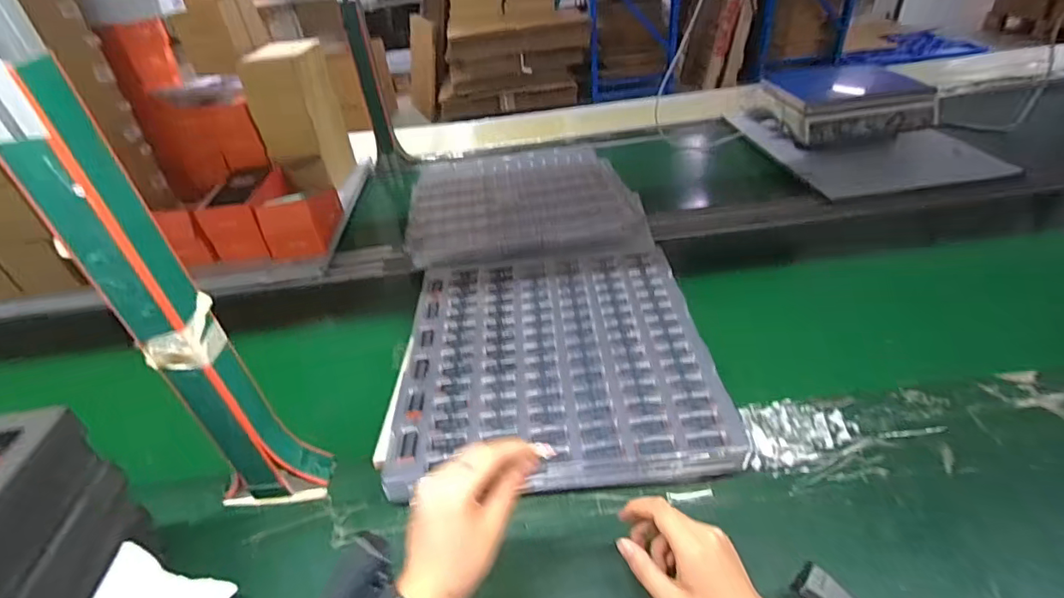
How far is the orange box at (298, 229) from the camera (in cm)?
98.6
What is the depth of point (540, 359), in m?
0.67
